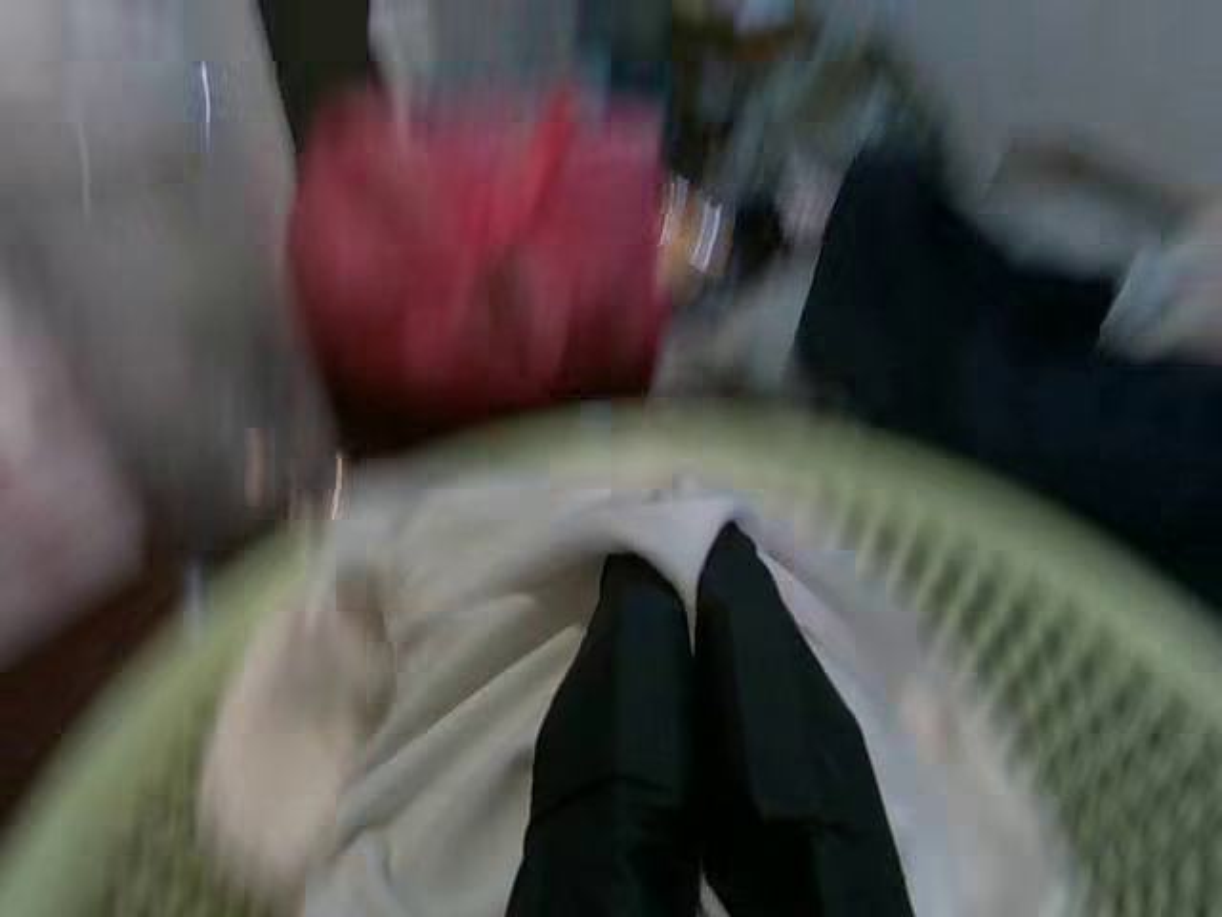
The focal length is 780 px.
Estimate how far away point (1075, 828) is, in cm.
19.7
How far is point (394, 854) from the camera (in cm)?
11.9
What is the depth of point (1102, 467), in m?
0.216
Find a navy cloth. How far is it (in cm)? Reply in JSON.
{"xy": [961, 344], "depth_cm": 23.7}
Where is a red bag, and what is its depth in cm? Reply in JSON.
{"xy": [472, 256], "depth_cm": 29.0}
